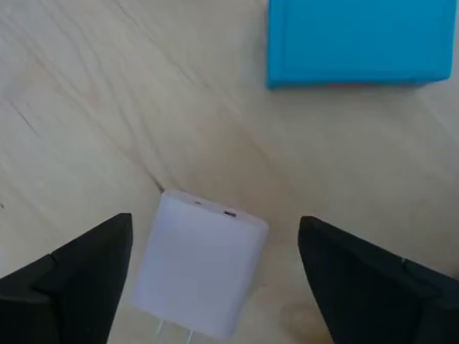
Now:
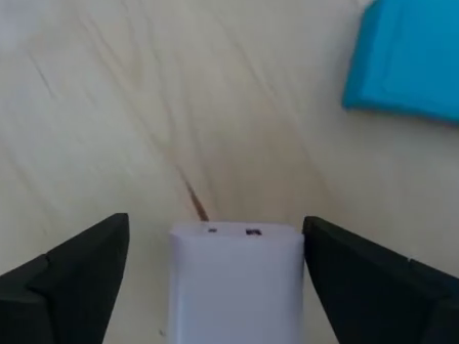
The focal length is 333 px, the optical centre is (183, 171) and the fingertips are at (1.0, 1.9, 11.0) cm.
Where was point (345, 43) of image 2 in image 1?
[257, 34]
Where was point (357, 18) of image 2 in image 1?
[262, 13]
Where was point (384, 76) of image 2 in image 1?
[290, 58]
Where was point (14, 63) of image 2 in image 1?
out of view
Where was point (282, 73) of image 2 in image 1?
[210, 70]
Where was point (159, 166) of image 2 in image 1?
[128, 169]
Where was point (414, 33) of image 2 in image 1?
[303, 18]
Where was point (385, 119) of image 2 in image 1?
[306, 91]
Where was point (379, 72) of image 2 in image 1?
[282, 55]
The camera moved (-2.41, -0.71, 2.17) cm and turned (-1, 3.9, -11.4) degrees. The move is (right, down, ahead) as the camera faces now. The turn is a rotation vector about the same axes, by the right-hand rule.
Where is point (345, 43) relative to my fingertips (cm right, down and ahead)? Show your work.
Match in image 1: (257, 34)
Lens distortion: small
With the camera's turn undone = (257, 34) rotated by (1, -3.9, 11.4) degrees = (260, 44)
Parallax in x = 260 - 345 = -85 px
Pixels from centre = 260 - 183 = 77 px
Depth = (focal length * move right - pixels from centre * move ahead) / parallax = (333 * (-2.41) - 77 * 2.17) / (-85) = (-802.53 - 167.09) / (-85) = -969.62 / (-85) = 11.4 cm
Right of the camera = (x - centre x) * depth / focal length = (345 - 183) * 11.4 / 333 = 5.5 cm
Down from the camera = (y - centre y) * depth / focal length = (43 - 171) * 11.4 / 333 = -4.4 cm
From the fingertips = (right, down, depth) - fingertips = (5.5, -4.4, 11.4) - (1.0, 1.9, 11.0) = (4.5, -6.3, 0.4) cm
Between the fingers? no
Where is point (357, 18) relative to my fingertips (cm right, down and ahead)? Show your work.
Match in image 1: (262, 13)
Lens distortion: small
With the camera's turn undone = (262, 13) rotated by (1, -3.9, 11.4) degrees = (269, 25)
Parallax in x = 269 - 357 = -88 px
Pixels from centre = 269 - 183 = 86 px
Depth = (focal length * move right - pixels from centre * move ahead) / parallax = (333 * (-2.41) - 86 * 2.17) / (-88) = (-802.53 - 186.62) / (-88) = -989.15 / (-88) = 11.2 cm
Right of the camera = (x - centre x) * depth / focal length = (357 - 183) * 11.2 / 333 = 5.9 cm
Down from the camera = (y - centre y) * depth / focal length = (18 - 171) * 11.2 / 333 = -5.1 cm
From the fingertips = (right, down, depth) - fingertips = (5.9, -5.1, 11.2) - (1.0, 1.9, 11.0) = (4.9, -7.0, 0.2) cm
Between the fingers? no
